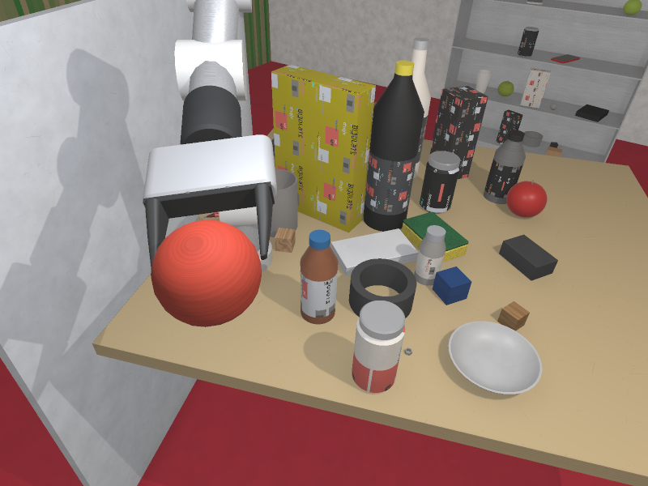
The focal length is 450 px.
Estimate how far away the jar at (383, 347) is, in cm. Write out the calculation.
Real span ≈ 5.7 cm
Edge pixels: (355, 344), (401, 349)
Span in pixels = sqrt((401 - 355)^2 + (349 - 344)^2) = 46 px
Distance from the camera = focal length * real span / span in pixels = 450 * 5.7 / 46 = 55.8 cm
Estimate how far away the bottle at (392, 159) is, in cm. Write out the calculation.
Real span ≈ 31.2 cm
Edge pixels: (385, 230), (404, 61)
Span in pixels = sqrt((404 - 385)^2 + (230 - 61)^2) = 170 px
Distance from the camera = focal length * real span / span in pixels = 450 * 31.2 / 170 = 82.6 cm
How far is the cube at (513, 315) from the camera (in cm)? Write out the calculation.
Real span ≈ 3.8 cm
Edge pixels: (508, 326), (519, 305)
Span in pixels = sqrt((519 - 508)^2 + (326 - 305)^2) = 24 px
Distance from the camera = focal length * real span / span in pixels = 450 * 3.8 / 24 = 71.2 cm
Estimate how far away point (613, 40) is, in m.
2.096
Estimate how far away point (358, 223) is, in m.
0.911
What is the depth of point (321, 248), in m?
0.623
